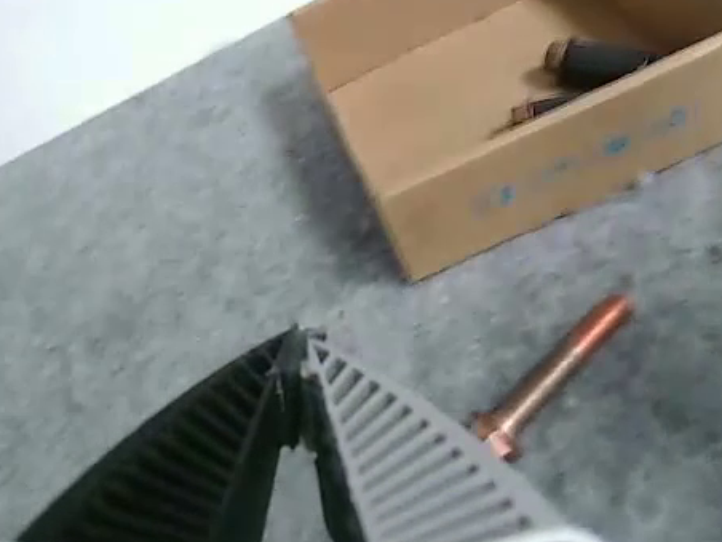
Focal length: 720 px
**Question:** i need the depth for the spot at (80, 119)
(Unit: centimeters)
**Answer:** Roughly 45.1cm.

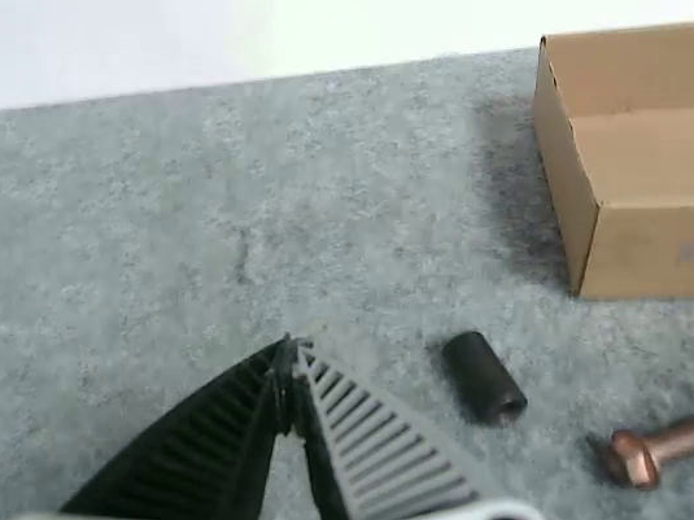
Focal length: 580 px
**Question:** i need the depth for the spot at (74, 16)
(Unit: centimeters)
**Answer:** Roughly 41.4cm.

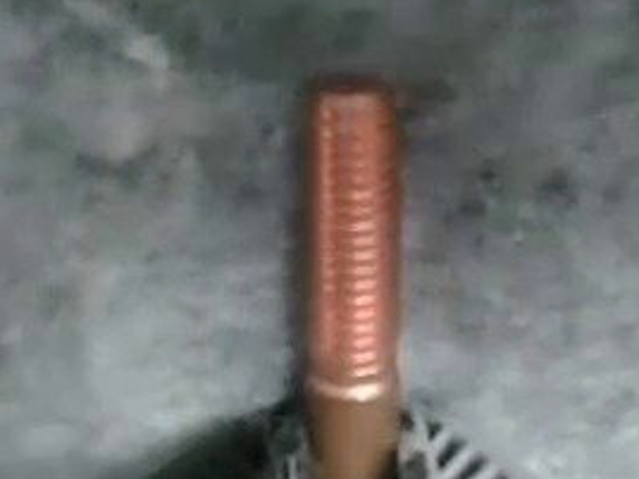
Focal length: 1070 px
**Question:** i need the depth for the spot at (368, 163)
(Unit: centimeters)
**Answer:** Roughly 10.6cm.

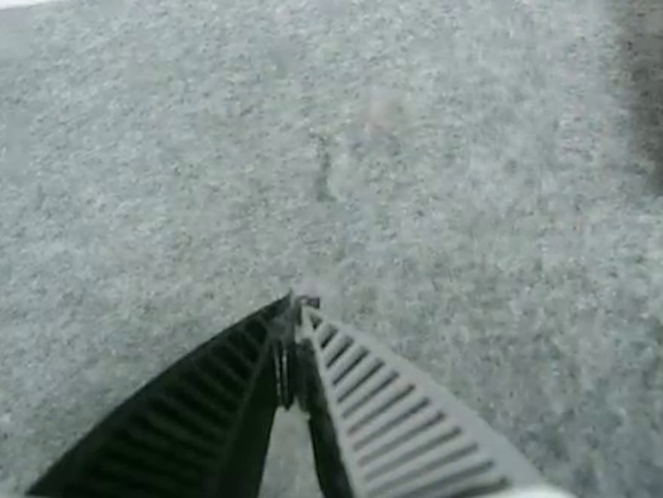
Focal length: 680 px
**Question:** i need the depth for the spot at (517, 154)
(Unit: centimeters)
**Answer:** Roughly 27.4cm.

